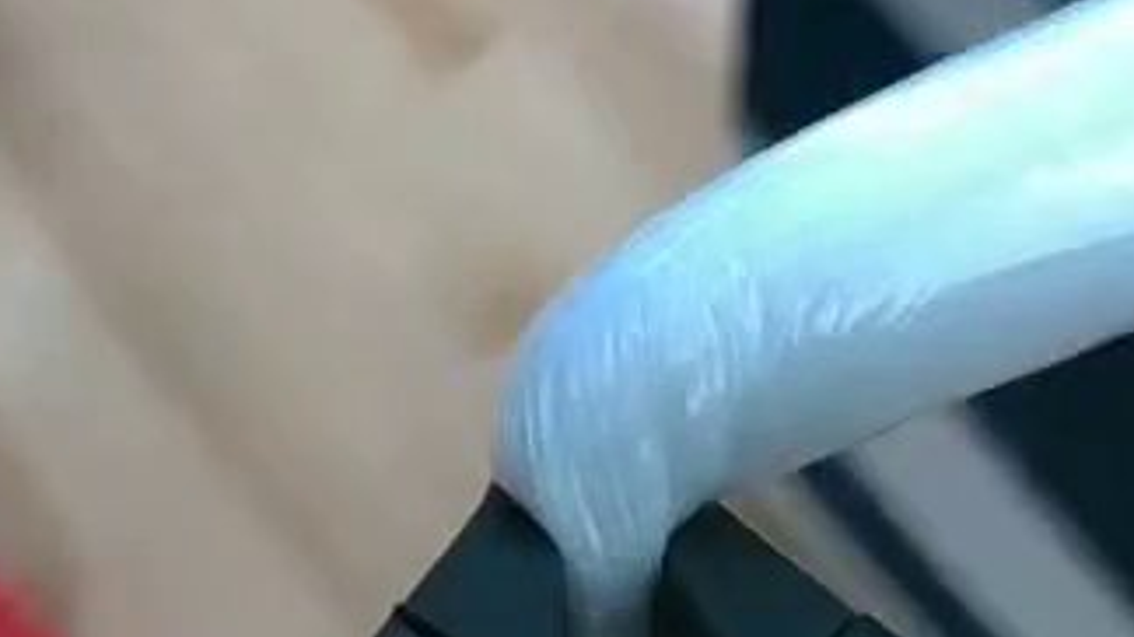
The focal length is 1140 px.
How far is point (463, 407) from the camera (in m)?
0.361
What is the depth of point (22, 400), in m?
0.369
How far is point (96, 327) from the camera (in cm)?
37.8
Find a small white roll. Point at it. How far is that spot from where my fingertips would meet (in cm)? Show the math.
Where the fingertips would meet: at (622, 543), depth ≈ 10.9 cm
Small white roll: at (1065, 187), depth ≈ 8.8 cm
Forward = object depth - fingertip depth = 8.8 - 10.9 = -2.1 cm
Right of the fingertips ≈ 3.2 cm
Down from the fingertips ≈ -3.1 cm
Straight-line distance = sqrt(forward^2 + right^2 + down^2) = sqrt((-2.1)^2 + 3.2^2 + (-3.1)^2) = 4.9 cm
